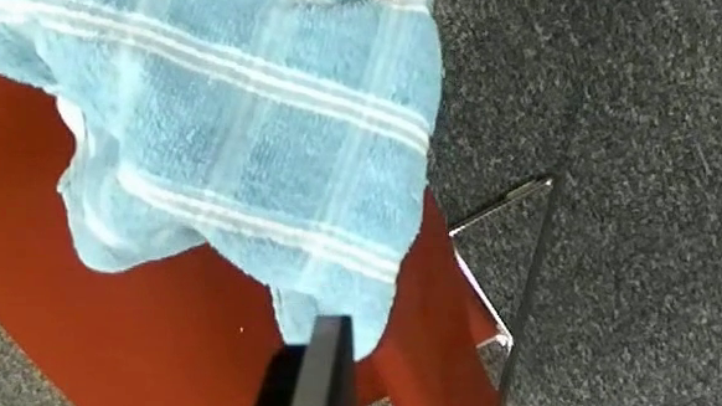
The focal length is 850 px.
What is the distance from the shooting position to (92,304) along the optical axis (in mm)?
815

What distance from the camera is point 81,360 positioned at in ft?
2.784

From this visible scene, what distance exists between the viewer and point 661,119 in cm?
105.8

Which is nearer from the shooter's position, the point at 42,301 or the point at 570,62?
the point at 42,301

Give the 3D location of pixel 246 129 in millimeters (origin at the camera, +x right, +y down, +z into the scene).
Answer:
(-46, -29, 346)

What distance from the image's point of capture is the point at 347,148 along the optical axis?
14.13 inches

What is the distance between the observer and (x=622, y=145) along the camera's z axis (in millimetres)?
1083

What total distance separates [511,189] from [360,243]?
80.5 cm

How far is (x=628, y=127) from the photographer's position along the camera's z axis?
1.072 metres

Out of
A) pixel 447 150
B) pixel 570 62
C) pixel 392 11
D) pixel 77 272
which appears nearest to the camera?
pixel 392 11

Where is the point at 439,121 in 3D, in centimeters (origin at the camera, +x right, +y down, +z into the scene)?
(10.6, -10.8, 112.8)

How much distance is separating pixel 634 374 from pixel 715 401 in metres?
0.121

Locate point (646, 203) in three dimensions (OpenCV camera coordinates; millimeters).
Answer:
(379, 0, 1103)

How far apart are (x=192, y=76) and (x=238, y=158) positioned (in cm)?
3.6

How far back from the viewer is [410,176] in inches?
14.38

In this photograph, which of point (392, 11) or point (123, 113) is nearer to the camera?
point (123, 113)

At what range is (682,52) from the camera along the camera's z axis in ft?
3.354

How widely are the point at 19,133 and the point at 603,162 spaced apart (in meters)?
0.699

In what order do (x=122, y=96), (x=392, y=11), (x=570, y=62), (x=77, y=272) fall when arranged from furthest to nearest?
(x=570, y=62)
(x=77, y=272)
(x=392, y=11)
(x=122, y=96)

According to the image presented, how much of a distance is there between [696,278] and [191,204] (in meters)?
0.945

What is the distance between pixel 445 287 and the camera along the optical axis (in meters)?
0.580

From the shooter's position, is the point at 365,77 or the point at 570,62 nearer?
the point at 365,77

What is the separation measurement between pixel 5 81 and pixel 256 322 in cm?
30.0
